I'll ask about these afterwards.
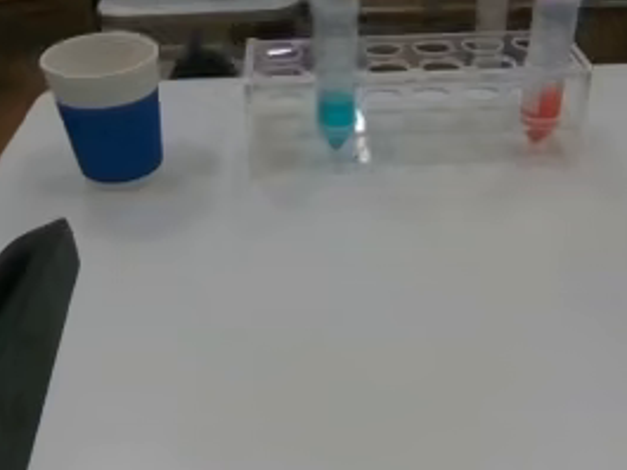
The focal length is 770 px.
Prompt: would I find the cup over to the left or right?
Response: Left

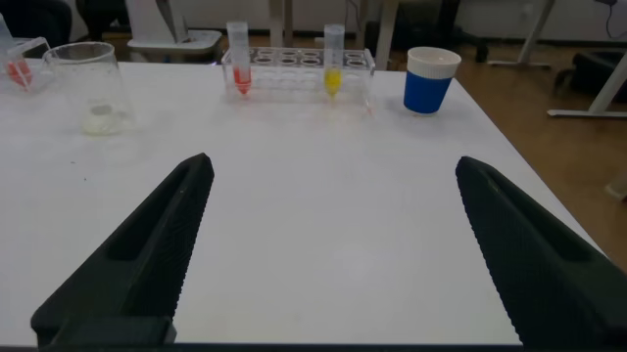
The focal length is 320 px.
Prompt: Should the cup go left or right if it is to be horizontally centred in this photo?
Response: Left

